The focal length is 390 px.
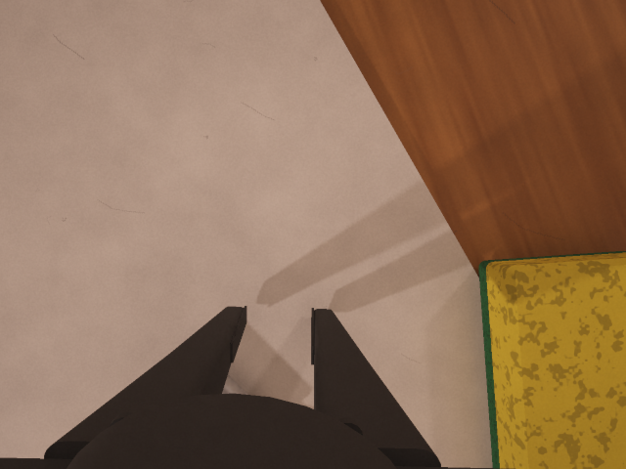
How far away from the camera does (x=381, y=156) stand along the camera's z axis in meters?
0.153

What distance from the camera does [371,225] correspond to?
15.3cm

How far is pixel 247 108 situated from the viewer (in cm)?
15.5

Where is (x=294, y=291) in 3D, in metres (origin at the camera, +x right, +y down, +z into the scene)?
(-0.007, 0.023, 0.154)

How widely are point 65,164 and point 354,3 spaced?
0.132m

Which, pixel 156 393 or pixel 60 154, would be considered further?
pixel 60 154

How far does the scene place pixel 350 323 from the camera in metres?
0.154

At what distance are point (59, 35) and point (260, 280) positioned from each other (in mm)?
127

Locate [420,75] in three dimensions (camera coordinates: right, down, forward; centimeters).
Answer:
(4.2, -6.3, 15.5)

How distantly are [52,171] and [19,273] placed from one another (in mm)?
43

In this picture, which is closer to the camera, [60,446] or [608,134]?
[60,446]

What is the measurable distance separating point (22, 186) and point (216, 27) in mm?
101

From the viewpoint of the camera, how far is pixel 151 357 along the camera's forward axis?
15.7cm

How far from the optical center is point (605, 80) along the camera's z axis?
0.499 ft

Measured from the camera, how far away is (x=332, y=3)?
0.511ft

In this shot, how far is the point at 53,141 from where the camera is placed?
0.157 meters

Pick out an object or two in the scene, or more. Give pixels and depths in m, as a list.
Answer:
- sponge (556,360): 0.126 m
